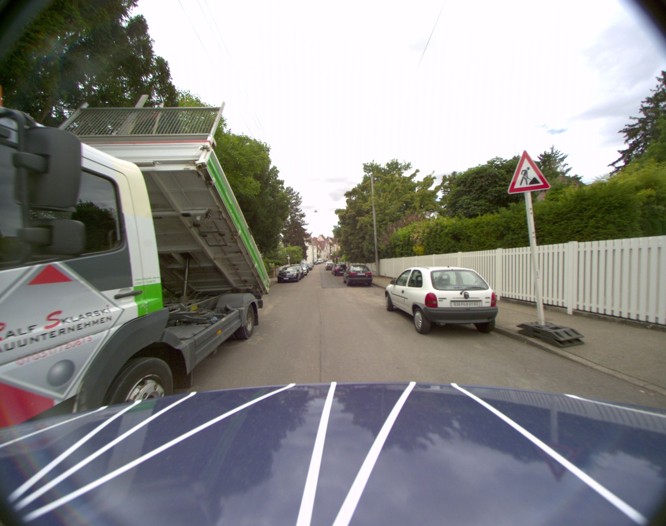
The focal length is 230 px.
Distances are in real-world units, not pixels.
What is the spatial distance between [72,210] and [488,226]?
416 inches

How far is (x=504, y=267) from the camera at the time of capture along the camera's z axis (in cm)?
726

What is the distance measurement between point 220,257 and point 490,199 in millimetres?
13284

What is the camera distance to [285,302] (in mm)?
10266

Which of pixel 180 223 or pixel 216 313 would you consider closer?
pixel 180 223

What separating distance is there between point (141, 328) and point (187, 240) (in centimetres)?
226

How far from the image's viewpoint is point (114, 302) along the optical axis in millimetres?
1845

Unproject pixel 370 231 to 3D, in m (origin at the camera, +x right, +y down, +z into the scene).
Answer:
(3.77, -3.54, 24.02)

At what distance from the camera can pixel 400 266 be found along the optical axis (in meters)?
16.7

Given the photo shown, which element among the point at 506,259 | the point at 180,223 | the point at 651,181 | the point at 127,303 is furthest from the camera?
the point at 651,181

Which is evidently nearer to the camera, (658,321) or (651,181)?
(658,321)

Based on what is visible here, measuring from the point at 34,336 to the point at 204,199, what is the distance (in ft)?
8.11

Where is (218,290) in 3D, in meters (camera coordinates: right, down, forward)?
(-2.88, 0.61, 5.82)

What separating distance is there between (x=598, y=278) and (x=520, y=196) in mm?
2799

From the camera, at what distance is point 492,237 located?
8.59 metres

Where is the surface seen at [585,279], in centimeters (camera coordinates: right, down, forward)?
(544, 30, 506)

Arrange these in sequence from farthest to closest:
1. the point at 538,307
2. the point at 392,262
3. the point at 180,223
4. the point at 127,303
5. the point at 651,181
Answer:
the point at 651,181, the point at 392,262, the point at 538,307, the point at 180,223, the point at 127,303

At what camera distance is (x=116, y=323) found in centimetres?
185

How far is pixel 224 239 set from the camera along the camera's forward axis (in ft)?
13.7

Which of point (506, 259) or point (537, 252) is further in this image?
point (506, 259)

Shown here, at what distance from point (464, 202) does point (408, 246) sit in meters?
3.94

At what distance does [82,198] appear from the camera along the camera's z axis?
2.07m

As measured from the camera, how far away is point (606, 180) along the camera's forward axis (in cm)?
2253
